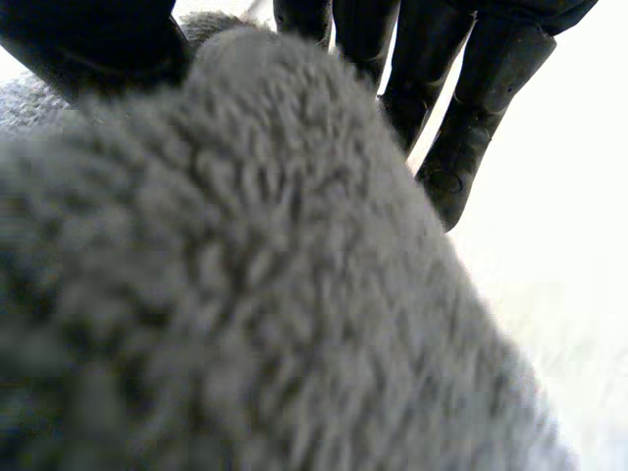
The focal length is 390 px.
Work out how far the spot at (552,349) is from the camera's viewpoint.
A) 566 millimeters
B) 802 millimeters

A

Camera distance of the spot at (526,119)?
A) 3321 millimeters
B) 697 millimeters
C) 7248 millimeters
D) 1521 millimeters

B

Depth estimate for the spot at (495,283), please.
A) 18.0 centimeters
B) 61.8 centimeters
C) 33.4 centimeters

B

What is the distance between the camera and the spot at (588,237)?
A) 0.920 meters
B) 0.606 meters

B

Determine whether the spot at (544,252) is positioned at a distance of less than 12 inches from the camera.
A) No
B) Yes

A

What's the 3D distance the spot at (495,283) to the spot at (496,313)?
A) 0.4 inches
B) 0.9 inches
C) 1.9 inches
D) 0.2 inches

C

